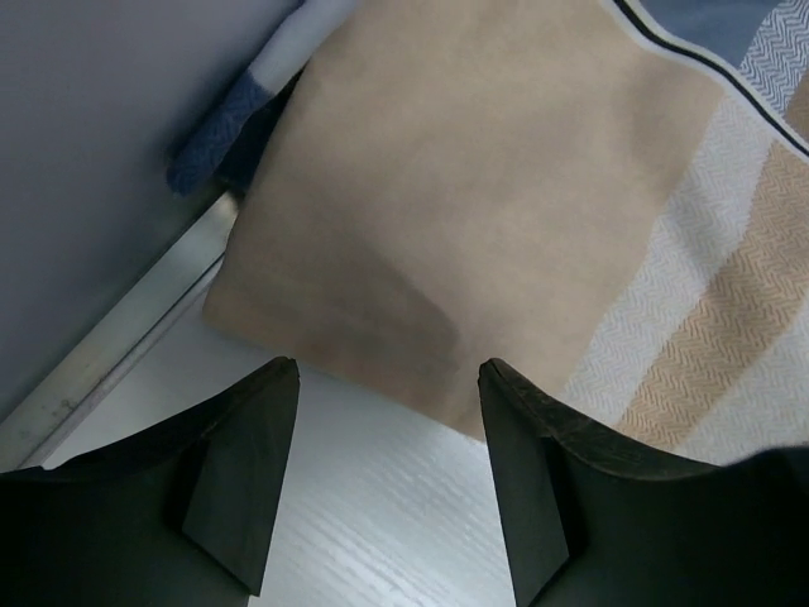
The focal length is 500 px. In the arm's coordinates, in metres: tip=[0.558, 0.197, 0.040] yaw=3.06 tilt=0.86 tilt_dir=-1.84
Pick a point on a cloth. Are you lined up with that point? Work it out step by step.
Cloth: pixel (301, 32)
Where the gripper would land if it went straight down: (384, 360)
Gap right in the picture ≈ -0.025 m
Gap up in the picture ≈ 0.083 m
Picture right, in the arm's axes = (cos(yaw), sin(yaw)) = (cos(3.06), sin(3.06)) = (-0.997, 0.082)
Picture up, in the arm's axes = (-sin(yaw), cos(yaw)) = (-0.082, -0.997)
Move = gap right × picture right + gap up × picture up = -0.025 × (-0.997, 0.082) + 0.083 × (-0.082, -0.997) = (0.018, -0.085) m
Goal = tip + move = (0.558, 0.197) + (0.018, -0.085) = (0.576, 0.112) m
Distance to move = √(0.018² + (-0.085)²) = 0.087 m
Lined up (within 0.02 m)? 0.087 ≥ 0.02, so no
